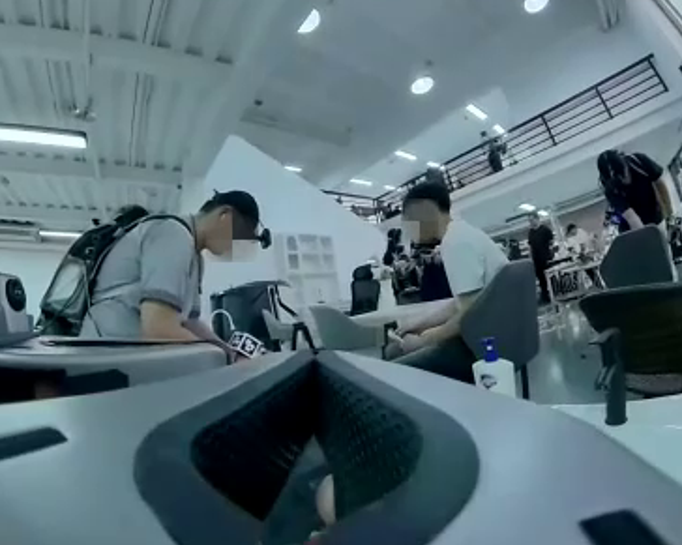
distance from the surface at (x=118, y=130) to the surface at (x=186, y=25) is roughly 150 cm
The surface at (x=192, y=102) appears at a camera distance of 201 cm.
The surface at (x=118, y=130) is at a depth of 210 cm.
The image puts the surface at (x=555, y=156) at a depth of 444 cm.
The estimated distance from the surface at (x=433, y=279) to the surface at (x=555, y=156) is 444 cm.
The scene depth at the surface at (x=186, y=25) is 124 cm.
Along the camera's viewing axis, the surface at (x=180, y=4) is 109 cm out.
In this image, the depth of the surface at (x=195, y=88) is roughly 186 cm.
